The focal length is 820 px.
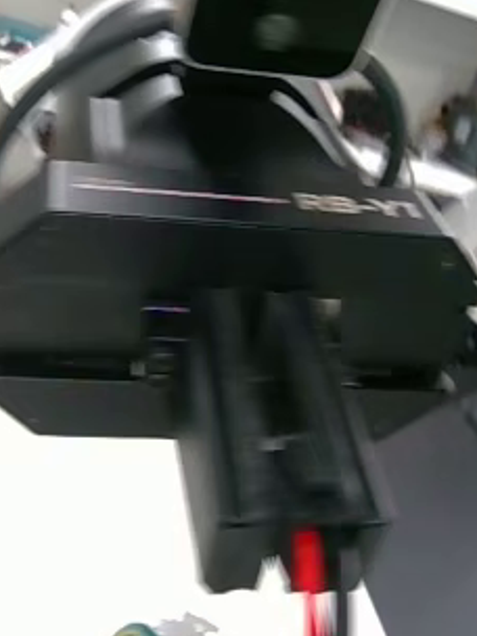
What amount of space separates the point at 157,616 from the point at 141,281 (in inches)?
25.02

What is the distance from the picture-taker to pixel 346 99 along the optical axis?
119.57 inches

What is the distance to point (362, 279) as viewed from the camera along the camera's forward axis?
0.618 ft

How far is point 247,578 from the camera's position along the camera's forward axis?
5.74 inches

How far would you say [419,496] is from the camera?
2.55 meters

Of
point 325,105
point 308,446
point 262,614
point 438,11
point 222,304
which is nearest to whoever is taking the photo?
point 308,446

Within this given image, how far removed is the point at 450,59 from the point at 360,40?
3.22 meters

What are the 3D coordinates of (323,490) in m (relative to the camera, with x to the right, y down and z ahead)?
(0.014, 0.029, 0.141)

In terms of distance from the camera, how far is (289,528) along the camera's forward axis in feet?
0.45

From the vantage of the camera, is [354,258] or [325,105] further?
[325,105]

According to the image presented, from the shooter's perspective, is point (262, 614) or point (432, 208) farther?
point (262, 614)

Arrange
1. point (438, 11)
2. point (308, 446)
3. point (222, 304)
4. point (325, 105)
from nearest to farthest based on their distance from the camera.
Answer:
point (308, 446), point (222, 304), point (325, 105), point (438, 11)

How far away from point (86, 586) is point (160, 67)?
2.066 ft

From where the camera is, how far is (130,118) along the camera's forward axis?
7.97 inches

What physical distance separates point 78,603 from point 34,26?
246.0 centimetres

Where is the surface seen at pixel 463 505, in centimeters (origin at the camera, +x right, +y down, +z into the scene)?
(69.1, 57.5, 260.8)

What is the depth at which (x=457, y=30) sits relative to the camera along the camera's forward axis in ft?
10.14

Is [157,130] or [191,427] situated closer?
[191,427]

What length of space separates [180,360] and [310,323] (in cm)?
2.9

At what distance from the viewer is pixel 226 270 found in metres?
0.18

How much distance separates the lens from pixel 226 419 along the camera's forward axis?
156 millimetres

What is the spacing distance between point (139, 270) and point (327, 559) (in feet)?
0.23

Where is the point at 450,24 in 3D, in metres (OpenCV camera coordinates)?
(0.804, -1.116, 3.072)
